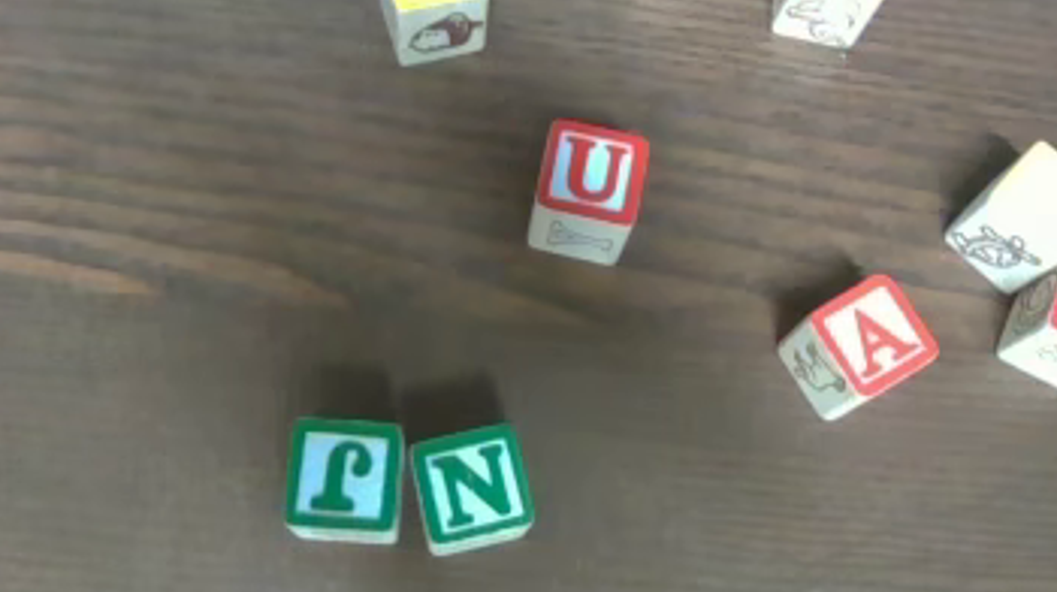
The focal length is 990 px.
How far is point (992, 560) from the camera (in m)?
0.305
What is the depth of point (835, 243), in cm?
32.6
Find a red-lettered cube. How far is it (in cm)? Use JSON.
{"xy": [856, 348], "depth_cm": 28.5}
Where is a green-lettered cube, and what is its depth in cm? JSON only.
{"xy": [345, 451], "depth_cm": 26.8}
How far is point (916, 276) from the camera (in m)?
0.325
